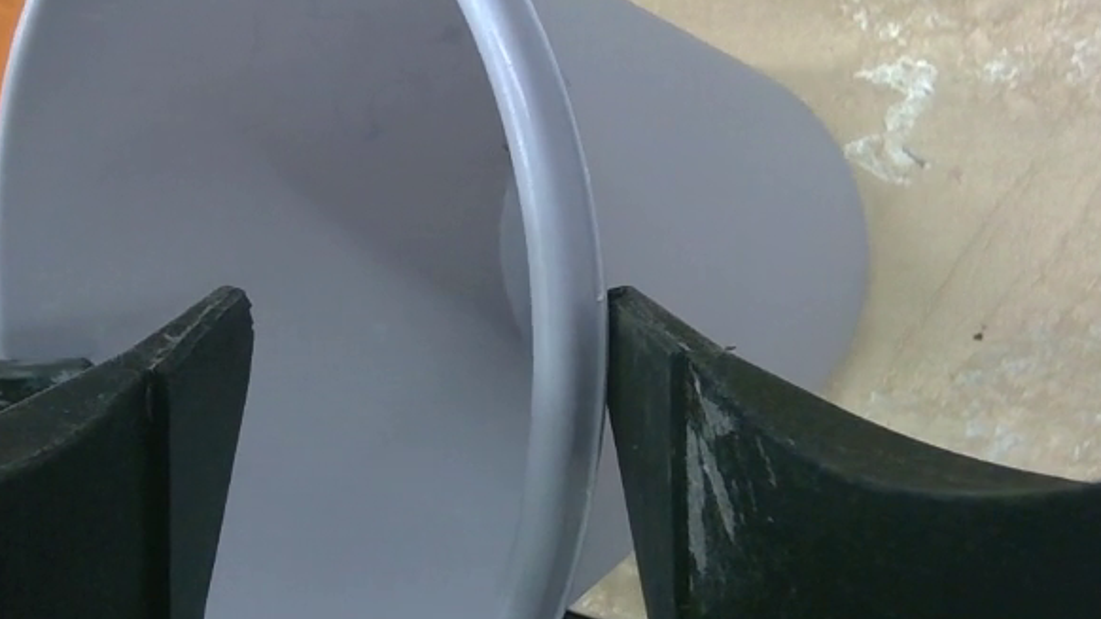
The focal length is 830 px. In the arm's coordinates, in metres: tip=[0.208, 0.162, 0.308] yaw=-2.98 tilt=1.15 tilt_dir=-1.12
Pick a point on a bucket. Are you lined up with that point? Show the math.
Bucket: at (349, 118)
Going straight down, the gripper lands at: (755, 336)
Gap right in the image ≈ -0.102 m
Gap up in the image ≈ 0.076 m
Image right, in the arm's axes = (cos(yaw), sin(yaw)) = (cos(-2.98), sin(-2.98)) = (-0.987, -0.161)
Image up, in the arm's axes = (-sin(yaw), cos(yaw)) = (0.161, -0.987)
Move = gap right * image right + gap up * image up = -0.102 * (-0.987, -0.161) + 0.076 * (0.161, -0.987) = (0.113, -0.059) m
New position = tip + move = (0.208, 0.162) + (0.113, -0.059) = (0.321, 0.103) m
Length of the move = sqrt(0.113^2 + (-0.059)^2) = 0.127 m
Lined up (within 0.02 m)? 0.127 >= 0.02, so no
